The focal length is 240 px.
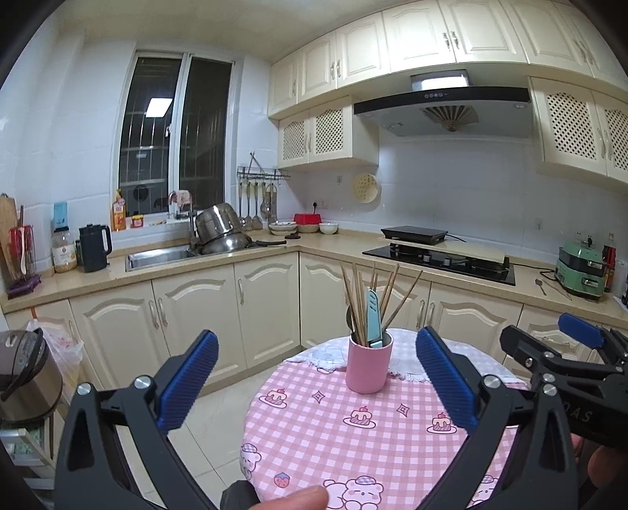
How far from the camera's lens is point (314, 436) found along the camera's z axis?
313mm

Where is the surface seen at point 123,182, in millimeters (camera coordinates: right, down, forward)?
(-1274, -528, 1147)

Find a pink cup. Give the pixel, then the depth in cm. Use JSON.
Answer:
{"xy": [368, 365], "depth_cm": 39.4}

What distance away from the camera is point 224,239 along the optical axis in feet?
4.30

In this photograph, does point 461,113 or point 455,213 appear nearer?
point 461,113

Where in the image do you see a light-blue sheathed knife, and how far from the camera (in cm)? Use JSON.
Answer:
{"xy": [373, 320], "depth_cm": 44.5}

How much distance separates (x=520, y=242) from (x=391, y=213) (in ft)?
2.96

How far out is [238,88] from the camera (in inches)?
58.57

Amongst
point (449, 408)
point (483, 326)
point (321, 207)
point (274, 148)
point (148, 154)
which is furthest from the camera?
point (321, 207)

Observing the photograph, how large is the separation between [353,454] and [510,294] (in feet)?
2.57

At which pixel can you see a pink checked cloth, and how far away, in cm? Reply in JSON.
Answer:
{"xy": [353, 439], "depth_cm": 30.4}

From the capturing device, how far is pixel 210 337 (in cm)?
10.6

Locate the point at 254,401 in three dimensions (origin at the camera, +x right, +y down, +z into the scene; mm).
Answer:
(-114, 257, 383)

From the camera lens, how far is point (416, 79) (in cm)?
90.5

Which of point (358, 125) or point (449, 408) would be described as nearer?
point (449, 408)

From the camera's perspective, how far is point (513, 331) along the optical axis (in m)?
0.12

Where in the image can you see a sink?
(161, 257)

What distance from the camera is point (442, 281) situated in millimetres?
874

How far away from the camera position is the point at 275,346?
1.48 meters

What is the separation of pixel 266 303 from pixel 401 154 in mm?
1307

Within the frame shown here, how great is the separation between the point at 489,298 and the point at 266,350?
1.26m
